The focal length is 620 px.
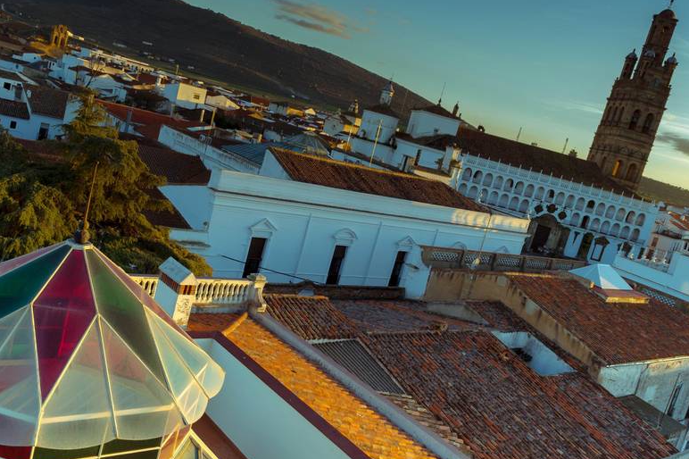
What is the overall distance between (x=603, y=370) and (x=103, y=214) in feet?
41.2

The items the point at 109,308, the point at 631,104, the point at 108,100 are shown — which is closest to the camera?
the point at 109,308

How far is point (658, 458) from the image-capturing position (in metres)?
12.3

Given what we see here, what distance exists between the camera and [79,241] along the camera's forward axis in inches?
213

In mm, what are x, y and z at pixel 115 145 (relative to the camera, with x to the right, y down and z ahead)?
(-5423, -1998, 14522)

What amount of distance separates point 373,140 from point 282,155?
30.5m

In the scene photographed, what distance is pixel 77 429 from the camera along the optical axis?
4634 mm

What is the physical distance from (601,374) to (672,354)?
12.7ft

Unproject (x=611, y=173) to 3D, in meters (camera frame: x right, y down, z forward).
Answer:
(27.96, -5.85, 65.74)

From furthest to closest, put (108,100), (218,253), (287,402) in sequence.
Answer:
(108,100) → (218,253) → (287,402)

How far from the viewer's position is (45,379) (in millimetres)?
4624

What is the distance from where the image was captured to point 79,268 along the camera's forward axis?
525cm

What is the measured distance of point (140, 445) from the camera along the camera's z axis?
5.06 metres

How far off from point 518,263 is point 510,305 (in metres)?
6.22

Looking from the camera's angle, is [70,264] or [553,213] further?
[553,213]

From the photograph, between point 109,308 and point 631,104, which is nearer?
point 109,308

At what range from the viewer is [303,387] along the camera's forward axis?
8839 mm

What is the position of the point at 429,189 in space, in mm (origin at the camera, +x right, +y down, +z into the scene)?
(3426, -1602, 25083)

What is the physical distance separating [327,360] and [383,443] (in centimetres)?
224

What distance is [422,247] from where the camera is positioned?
62.5 ft

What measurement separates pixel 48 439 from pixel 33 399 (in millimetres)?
314

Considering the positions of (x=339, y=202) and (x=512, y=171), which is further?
(x=512, y=171)

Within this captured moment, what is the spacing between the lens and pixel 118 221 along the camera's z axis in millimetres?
15318
